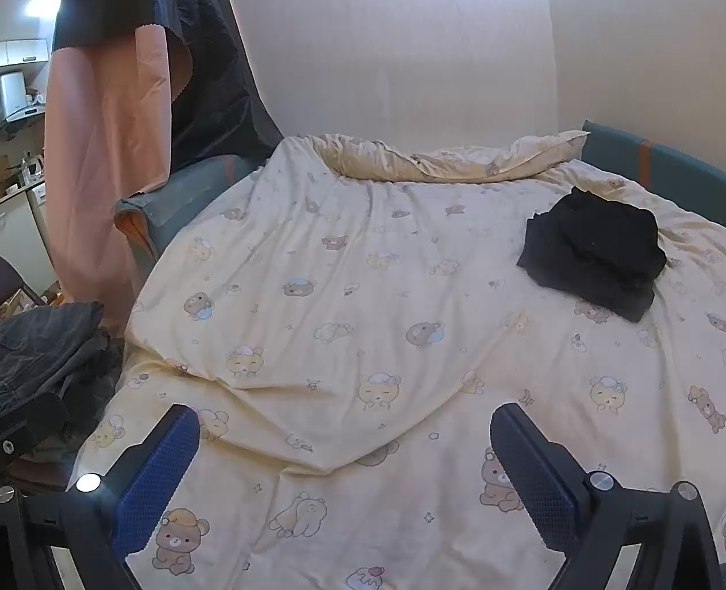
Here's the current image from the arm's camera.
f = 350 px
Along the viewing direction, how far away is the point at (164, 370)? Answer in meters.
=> 0.407
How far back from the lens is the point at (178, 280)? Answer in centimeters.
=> 54.2
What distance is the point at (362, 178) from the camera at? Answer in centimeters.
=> 117.9
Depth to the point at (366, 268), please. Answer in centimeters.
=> 61.8
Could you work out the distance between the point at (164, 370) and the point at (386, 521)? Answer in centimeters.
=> 33.4
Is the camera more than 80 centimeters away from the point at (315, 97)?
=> Yes
